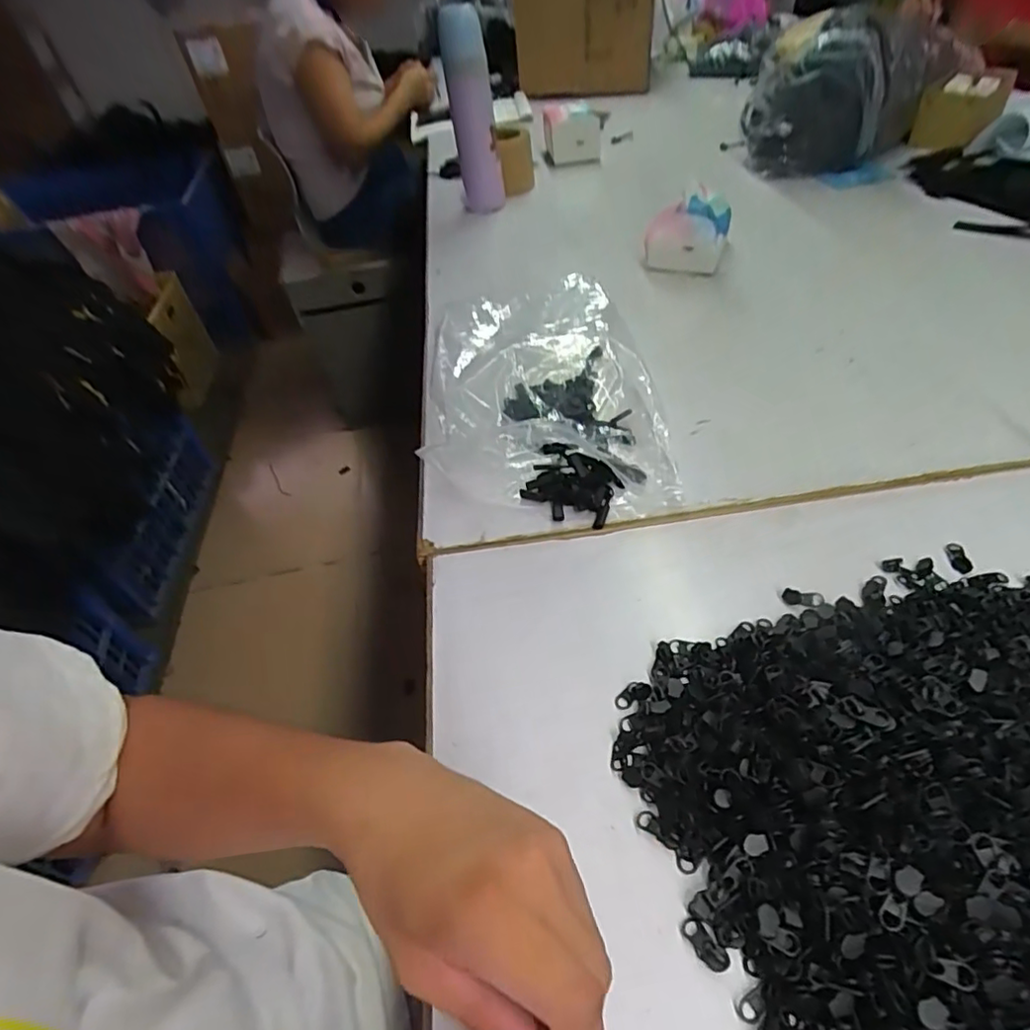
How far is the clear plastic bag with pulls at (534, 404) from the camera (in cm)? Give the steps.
Edges: (422, 431), (667, 431)
Real size ≈ 23.3 cm
Size in pixels = 667 − 422 = 245 px
Focal length ≈ 590 px
Distance from the camera = focal length × real size ÷ size in pixels = 590 × 23.3 ÷ 245 = 56.1 cm
